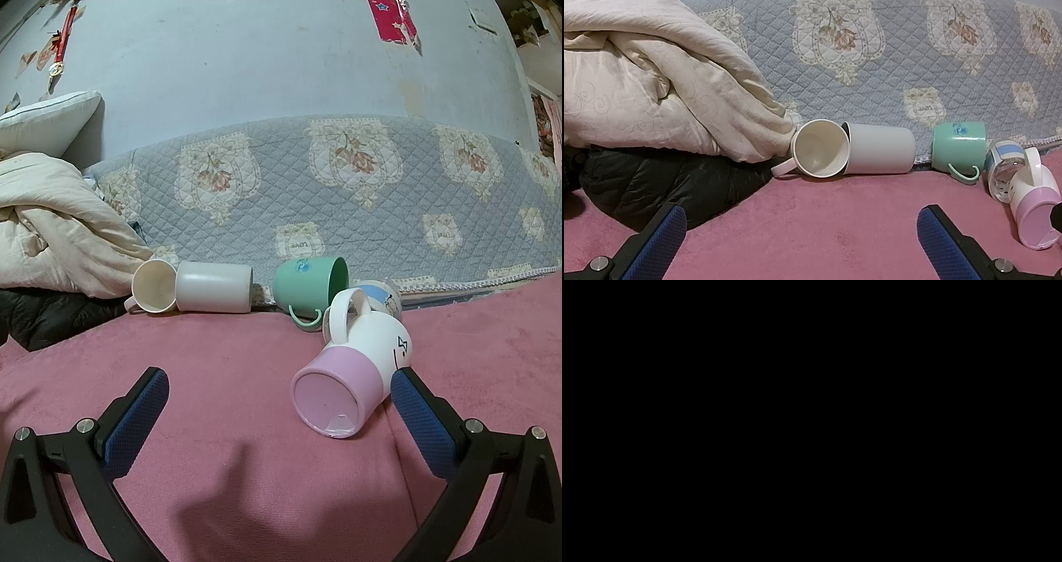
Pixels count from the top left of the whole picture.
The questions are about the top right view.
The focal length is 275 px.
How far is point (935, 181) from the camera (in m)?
0.372
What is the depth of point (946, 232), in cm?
8.1
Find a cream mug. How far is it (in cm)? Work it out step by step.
Position in the image: (821, 149)
Edges: (809, 175), (811, 120)
Span in pixels = √((811 − 809)² + (175 − 120)²) = 55 px
Actual span ≈ 7.8 cm
Depth = focal length × actual span / span in pixels = 275 × 7.8 / 55 = 39.0 cm
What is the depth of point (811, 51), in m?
0.543
